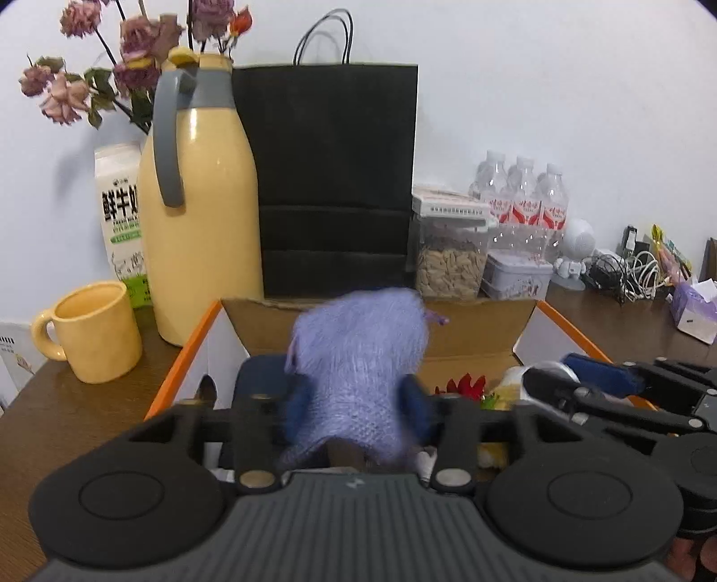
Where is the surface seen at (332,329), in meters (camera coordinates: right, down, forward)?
(-0.011, 0.014, 0.152)

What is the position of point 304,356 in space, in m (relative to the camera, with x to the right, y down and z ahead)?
(-0.022, 0.025, 0.144)

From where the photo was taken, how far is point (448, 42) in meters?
0.423

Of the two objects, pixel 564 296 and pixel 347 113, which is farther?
pixel 564 296

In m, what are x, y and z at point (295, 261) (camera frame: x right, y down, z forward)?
(-0.085, -0.052, 0.456)

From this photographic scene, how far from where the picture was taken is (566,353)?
26.6cm

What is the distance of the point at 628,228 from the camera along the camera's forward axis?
569 millimetres

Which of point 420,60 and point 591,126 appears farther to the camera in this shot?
point 591,126

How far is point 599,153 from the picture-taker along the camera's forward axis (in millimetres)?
507

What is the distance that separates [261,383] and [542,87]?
0.651 metres

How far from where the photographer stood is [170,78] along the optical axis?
20.0cm

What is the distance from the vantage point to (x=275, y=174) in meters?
0.415

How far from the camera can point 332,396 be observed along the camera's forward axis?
0.123 metres

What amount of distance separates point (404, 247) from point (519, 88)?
378 mm

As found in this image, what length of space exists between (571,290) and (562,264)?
57 millimetres

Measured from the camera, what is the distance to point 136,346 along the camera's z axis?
300 millimetres

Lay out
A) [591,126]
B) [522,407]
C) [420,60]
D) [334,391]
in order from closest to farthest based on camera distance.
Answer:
[522,407] < [334,391] < [420,60] < [591,126]

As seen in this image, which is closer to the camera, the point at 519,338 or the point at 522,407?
the point at 522,407

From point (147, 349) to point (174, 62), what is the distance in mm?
306

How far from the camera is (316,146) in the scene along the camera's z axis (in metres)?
0.401

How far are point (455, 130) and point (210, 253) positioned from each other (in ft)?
1.430

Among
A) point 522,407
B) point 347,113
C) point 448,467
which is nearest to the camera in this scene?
point 448,467

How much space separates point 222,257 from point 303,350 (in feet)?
0.683
